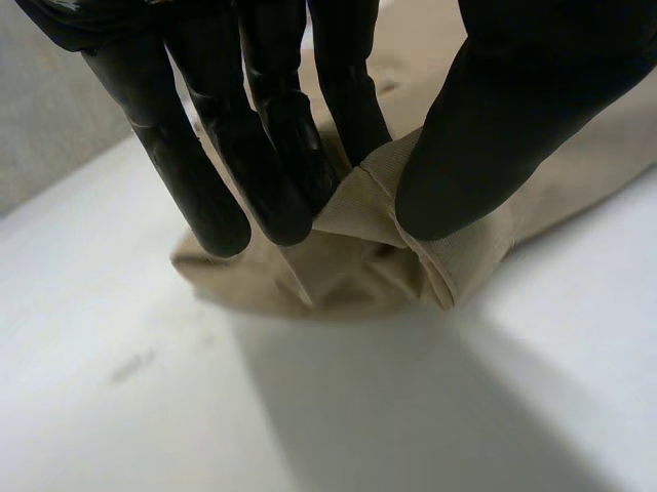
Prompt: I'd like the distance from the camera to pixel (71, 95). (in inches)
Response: About 24.4 inches

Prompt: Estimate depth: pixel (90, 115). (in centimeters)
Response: About 64.1 centimeters

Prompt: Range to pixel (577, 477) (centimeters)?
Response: About 11.7 centimeters

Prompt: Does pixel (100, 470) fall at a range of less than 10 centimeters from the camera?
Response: No

